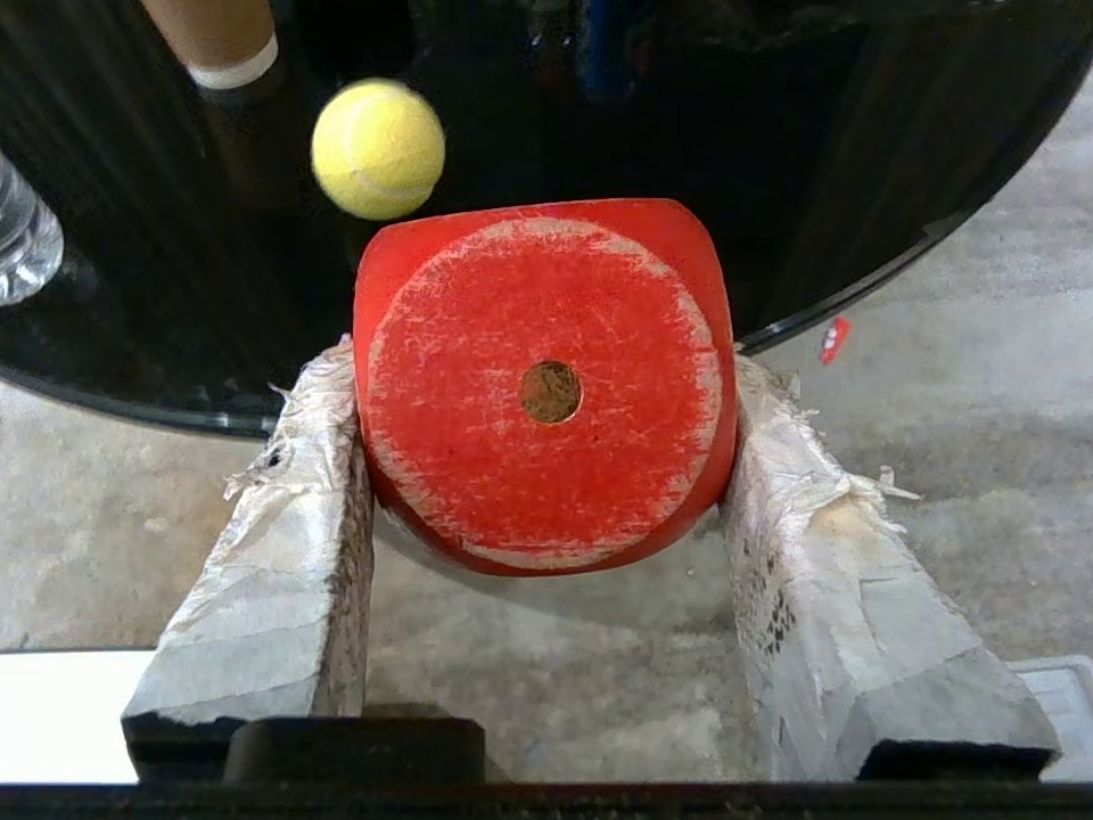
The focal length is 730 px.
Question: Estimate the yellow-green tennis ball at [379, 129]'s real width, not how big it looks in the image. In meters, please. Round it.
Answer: 0.06 m

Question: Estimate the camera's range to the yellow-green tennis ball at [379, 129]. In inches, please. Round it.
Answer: 13 in

